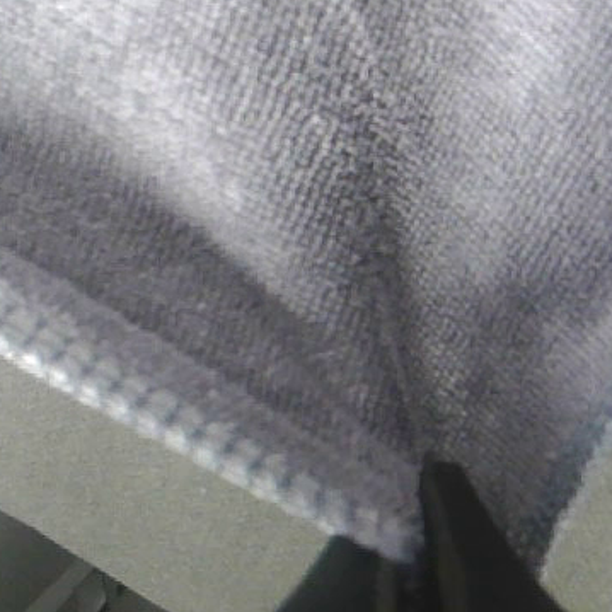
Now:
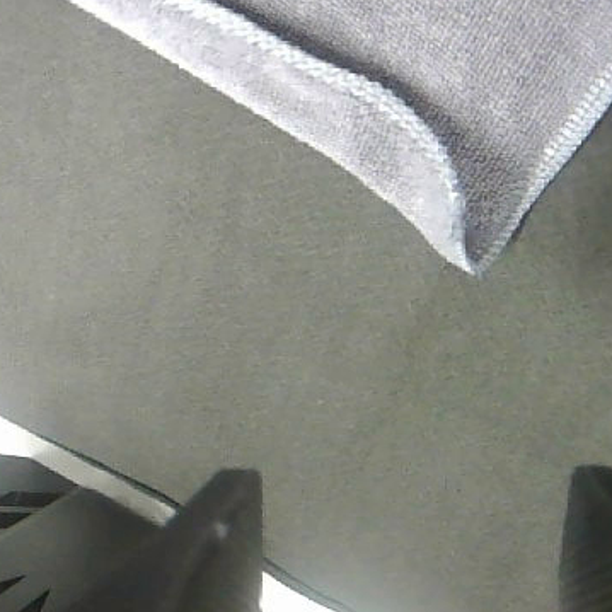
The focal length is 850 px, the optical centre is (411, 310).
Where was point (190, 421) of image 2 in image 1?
[59, 495]
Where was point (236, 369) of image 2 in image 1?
[101, 447]
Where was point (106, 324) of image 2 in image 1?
out of view
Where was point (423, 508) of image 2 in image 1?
hidden
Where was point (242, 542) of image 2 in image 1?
on the gripper
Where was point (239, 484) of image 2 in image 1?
on the gripper
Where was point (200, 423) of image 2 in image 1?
[70, 498]
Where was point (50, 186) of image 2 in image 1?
out of view
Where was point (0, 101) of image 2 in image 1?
out of view
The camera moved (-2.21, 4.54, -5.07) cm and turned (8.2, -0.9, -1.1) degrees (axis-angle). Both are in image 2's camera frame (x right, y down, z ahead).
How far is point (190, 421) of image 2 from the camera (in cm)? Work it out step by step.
In image 1: (59, 495)
Lens distortion: small
Without the rotation = (59, 495) rotated by (-8.2, 0.9, 1.1) degrees = (55, 619)
Shift in y = 619 - 421 = 198 px
Pixels from centre = 619 - 310 = 309 px
Depth = (focal length * move down - pixels from centre * move ahead) / shift = (850 * 4.54 - 309 * (-5.07)) / 198 = (3859 - (-1566.63)) / 198 = 5425.63 / 198 = 27.4 cm
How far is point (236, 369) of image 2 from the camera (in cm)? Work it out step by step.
In image 1: (101, 447)
Lens distortion: small
Without the rotation = (101, 447) rotated by (-8.2, 0.9, 1.1) degrees = (102, 568)
Shift in y = 568 - 369 = 199 px
Pixels from centre = 568 - 310 = 258 px
Depth = (focal length * move down - pixels from centre * move ahead) / shift = (850 * 4.54 - 258 * (-5.07)) / 199 = (3859 - (-1308.06)) / 199 = 5167.06 / 199 = 26.0 cm
